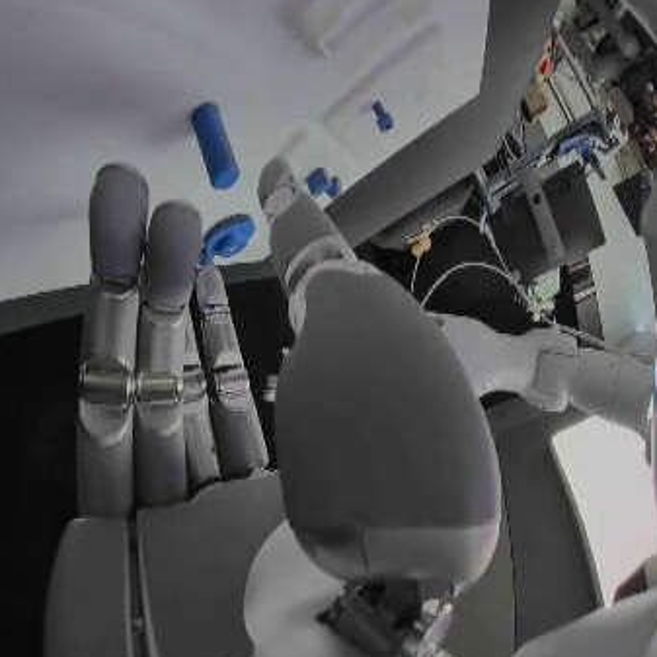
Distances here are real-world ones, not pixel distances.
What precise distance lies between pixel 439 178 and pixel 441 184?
64mm

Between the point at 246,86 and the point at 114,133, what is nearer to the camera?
the point at 114,133

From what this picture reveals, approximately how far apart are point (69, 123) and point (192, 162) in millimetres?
86

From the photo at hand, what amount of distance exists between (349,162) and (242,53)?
7.56 inches

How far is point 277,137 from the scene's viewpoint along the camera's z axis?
0.587 feet

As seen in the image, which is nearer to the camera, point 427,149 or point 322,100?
point 322,100

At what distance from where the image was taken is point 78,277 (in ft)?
0.526

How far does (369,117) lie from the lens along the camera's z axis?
0.691 ft

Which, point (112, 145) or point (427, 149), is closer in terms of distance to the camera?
point (112, 145)

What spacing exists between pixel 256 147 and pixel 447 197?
1437 mm

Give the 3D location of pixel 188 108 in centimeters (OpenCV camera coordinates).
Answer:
(-7.0, -9.6, 10.7)

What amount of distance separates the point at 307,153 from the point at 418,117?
13.6cm

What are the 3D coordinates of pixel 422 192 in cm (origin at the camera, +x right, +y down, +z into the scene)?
(22.7, -24.9, 57.4)

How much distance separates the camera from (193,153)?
13.8 centimetres

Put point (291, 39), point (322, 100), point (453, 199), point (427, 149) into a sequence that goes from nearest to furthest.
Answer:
point (291, 39), point (322, 100), point (427, 149), point (453, 199)

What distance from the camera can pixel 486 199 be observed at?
1068 mm

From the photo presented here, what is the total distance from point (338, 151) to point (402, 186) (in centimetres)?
27.1

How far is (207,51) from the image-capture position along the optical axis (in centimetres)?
8.8

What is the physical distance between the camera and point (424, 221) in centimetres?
149.3

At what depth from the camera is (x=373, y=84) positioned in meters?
0.170

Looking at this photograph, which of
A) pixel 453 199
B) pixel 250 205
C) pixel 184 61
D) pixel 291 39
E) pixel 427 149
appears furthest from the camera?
pixel 453 199

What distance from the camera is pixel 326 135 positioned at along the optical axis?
0.680 ft

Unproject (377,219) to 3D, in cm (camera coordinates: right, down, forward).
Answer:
(12.2, -20.7, 61.3)
